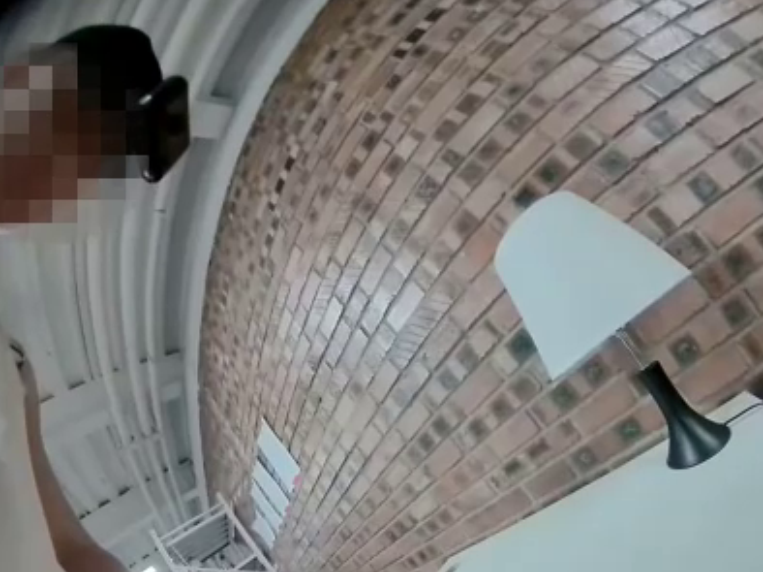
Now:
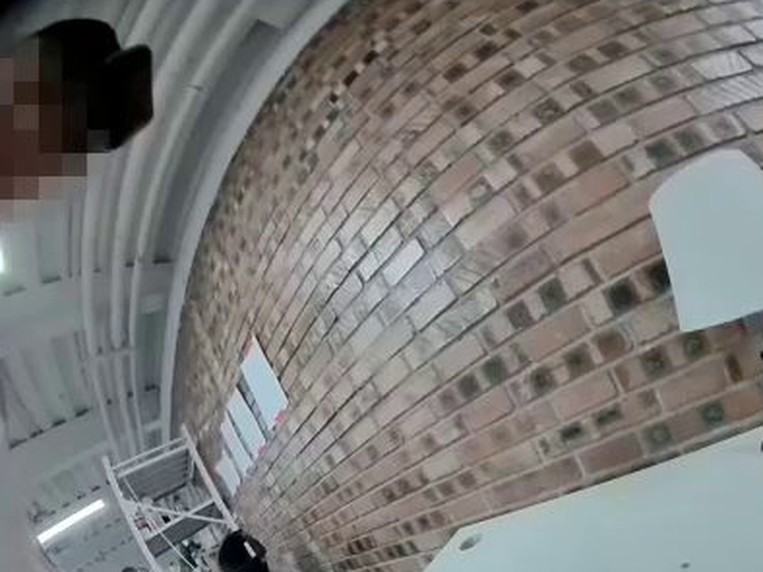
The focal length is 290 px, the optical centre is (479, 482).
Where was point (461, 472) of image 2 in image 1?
[439, 510]
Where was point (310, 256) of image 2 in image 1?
[289, 350]
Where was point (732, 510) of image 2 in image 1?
[615, 531]
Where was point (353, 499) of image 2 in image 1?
[365, 542]
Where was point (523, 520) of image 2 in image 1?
[488, 547]
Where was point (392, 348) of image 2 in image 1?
[364, 418]
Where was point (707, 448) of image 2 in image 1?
[629, 463]
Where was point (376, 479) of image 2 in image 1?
[379, 524]
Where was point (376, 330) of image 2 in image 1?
[350, 406]
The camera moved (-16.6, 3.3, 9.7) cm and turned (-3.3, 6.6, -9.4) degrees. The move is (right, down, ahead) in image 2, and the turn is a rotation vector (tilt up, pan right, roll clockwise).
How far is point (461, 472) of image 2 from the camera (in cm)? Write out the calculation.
In image 1: (439, 510)
Lens distortion: small
Corrected for the turn = (439, 510) rotated by (3.3, -6.6, 9.4) degrees = (402, 484)
Disparity in x = 402 - 461 = -59 px
Pixels from centre = 402 - 479 = -77 px
Depth = (focal length * move right - pixels from centre * move ahead) / disparity = (290 * (-16.6) - (-77) * 9.7) / (-59) = (-4814 - (-746.9)) / (-59) = -4067.1 / (-59) = 68.9 cm
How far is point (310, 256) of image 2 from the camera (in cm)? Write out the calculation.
In image 1: (289, 350)
Lens distortion: too large to triangulate
Depth by eye ~ 59.7 cm
